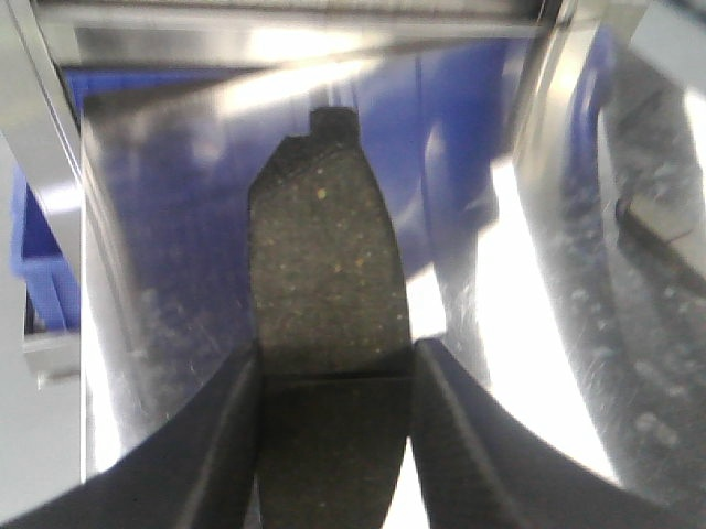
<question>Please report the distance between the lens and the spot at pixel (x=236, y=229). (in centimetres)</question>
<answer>I'd say 41.5cm.</answer>
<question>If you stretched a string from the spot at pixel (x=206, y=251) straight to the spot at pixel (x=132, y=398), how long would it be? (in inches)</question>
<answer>Somewhere around 4.6in.</answer>
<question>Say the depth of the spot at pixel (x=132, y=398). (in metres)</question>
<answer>Roughly 0.319m from the viewpoint.</answer>
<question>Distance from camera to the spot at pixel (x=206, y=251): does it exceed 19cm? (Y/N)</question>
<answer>Y</answer>
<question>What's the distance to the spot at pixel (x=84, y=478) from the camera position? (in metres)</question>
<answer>0.287m, roughly.</answer>
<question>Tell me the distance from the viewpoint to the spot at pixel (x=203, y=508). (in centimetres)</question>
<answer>6.6cm, roughly.</answer>
